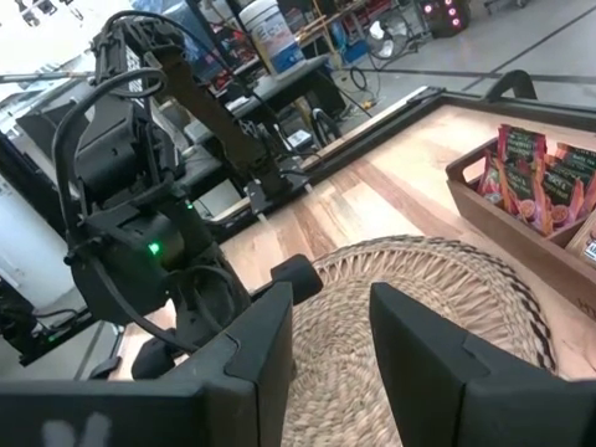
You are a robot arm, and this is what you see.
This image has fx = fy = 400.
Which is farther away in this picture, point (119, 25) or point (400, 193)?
Comparing how far point (119, 25) and point (400, 193) are from the camera, the farther is point (400, 193).
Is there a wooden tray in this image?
Yes.
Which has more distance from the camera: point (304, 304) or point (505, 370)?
In this photo, of point (505, 370) and point (304, 304), the more distant one is point (304, 304).
